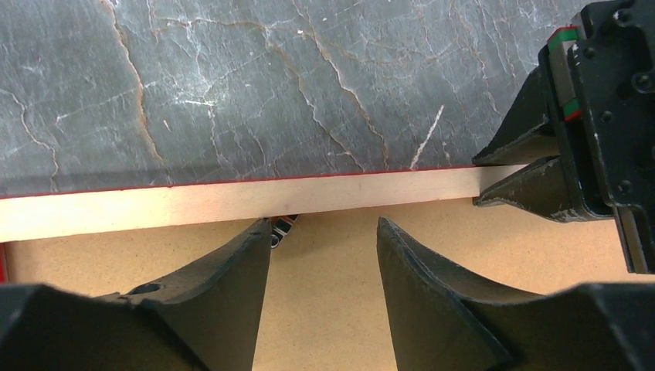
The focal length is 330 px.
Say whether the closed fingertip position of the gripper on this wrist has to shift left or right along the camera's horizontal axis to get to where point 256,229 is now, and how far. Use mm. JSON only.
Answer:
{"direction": "left", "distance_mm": 25}

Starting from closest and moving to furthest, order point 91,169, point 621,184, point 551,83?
point 621,184
point 551,83
point 91,169

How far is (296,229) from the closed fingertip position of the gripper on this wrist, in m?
0.02

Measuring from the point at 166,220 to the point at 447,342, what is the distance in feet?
0.37

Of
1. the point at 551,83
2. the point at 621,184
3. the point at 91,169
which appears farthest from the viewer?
the point at 91,169

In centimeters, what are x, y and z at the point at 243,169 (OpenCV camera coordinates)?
(-3.9, -0.8, 16.0)

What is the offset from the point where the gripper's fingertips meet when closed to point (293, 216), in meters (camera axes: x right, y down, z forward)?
(-0.014, -0.003, 0.008)

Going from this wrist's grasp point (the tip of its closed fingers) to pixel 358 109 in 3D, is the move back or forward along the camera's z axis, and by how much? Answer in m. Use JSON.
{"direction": "forward", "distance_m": 0.024}

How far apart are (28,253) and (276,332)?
107 mm

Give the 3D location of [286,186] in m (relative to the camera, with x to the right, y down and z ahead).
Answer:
(-0.017, 0.000, 0.147)

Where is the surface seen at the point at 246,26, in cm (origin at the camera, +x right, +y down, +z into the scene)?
(-3.7, -7.5, 15.5)

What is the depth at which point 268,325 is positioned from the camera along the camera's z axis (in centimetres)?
15.9

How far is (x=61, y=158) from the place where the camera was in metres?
0.14

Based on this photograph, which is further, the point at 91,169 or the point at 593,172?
the point at 91,169

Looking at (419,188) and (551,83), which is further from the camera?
(419,188)

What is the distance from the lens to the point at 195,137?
0.15 metres

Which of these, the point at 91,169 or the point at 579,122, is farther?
the point at 91,169

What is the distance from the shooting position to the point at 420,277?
82mm

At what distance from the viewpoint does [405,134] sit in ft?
0.60

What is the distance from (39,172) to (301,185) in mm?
109

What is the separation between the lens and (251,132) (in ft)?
0.52

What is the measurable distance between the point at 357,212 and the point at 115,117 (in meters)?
0.12

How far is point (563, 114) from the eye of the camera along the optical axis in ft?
0.35

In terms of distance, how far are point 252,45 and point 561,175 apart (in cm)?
13.7

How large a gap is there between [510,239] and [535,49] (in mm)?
116

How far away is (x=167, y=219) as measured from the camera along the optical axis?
13.5 cm

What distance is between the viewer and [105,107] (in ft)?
0.47
